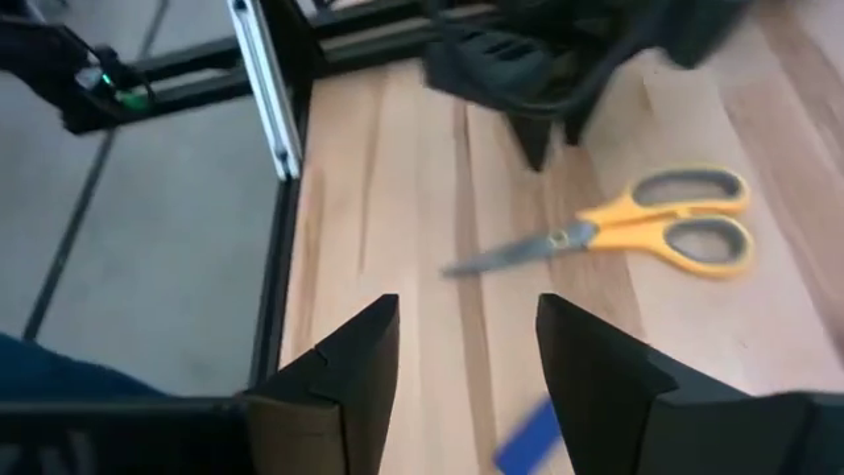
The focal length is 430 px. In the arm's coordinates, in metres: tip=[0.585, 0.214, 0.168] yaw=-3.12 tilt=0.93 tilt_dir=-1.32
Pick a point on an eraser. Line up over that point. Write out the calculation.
Eraser: pixel (530, 433)
Where the gripper would land: (526, 410)
Error right in the image ≈ 0.001 m
Error up in the image ≈ -0.012 m
Image right, in the arm's axes = (cos(yaw), sin(yaw)) = (cos(-3.12), sin(-3.12)) = (-1.000, -0.022)
Image up, in the arm's axes = (-sin(yaw), cos(yaw)) = (0.022, -1.000)
Move = error right · image right + error up · image up = 0.001 · (-1.000, -0.022) + (-0.012) · (0.022, -1.000) = (-0.001, 0.012) m
Target = tip + move = (0.585, 0.214) + (-0.001, 0.012) = (0.584, 0.226) m
Length of the move = √((-0.001)² + 0.012²) = 0.012 m
Already lined up (within 0.02 m)? 0.012 < 0.02, so yes
